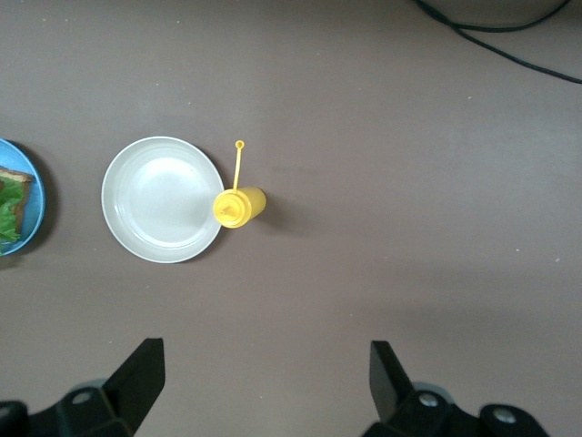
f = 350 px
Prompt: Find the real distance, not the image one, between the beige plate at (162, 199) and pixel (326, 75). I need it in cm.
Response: Just about 32.4 cm.

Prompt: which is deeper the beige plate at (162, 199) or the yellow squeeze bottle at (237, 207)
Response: The beige plate is further away.

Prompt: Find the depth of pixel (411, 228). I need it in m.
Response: Looks like 0.555 m.

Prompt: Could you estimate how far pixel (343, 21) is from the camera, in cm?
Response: Roughly 52.4 cm from the viewpoint.

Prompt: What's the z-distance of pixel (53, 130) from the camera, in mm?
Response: Estimated at 570 mm.

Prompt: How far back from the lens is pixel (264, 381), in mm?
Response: I'd say 601 mm.

